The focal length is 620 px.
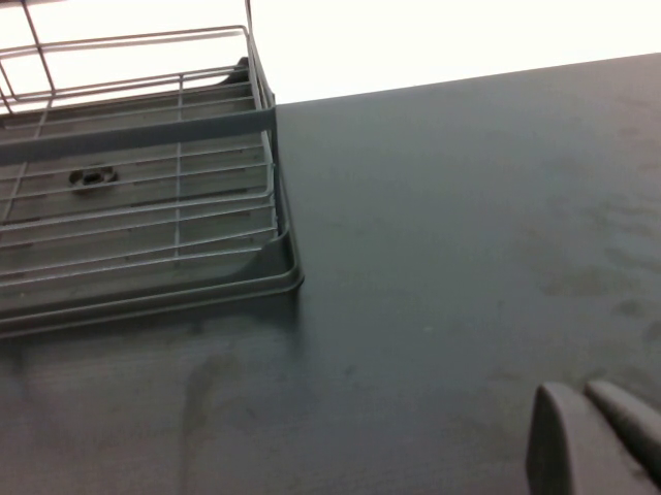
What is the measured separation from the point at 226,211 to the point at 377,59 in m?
0.278

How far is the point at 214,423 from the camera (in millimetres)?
340

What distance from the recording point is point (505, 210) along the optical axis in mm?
472

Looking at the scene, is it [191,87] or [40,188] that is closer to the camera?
[40,188]

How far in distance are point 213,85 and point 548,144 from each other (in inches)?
12.81

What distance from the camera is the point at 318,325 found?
391 mm

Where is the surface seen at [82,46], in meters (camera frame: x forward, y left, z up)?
(0.602, 0.235, 0.204)

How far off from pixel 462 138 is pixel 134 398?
0.353m

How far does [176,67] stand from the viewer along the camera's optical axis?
629mm

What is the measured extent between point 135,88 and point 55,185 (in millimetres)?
164

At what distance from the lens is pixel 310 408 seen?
345mm

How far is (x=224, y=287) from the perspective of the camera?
1.333ft

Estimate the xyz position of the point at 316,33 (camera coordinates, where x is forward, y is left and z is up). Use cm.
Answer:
(62.3, 1.2, 22.5)

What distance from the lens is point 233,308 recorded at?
1.327ft

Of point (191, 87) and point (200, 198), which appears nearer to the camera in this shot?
point (200, 198)

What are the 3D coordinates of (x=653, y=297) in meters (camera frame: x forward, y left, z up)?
(0.402, -0.207, -0.023)

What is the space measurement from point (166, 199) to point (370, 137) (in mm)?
187

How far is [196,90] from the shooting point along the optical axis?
623 mm

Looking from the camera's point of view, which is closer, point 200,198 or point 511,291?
point 511,291

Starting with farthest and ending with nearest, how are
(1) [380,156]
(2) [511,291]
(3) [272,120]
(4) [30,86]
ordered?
1. (4) [30,86]
2. (1) [380,156]
3. (2) [511,291]
4. (3) [272,120]

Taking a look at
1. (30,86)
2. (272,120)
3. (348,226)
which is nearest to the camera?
(272,120)

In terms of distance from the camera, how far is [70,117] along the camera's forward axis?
0.591 meters

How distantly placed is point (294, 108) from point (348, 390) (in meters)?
0.334
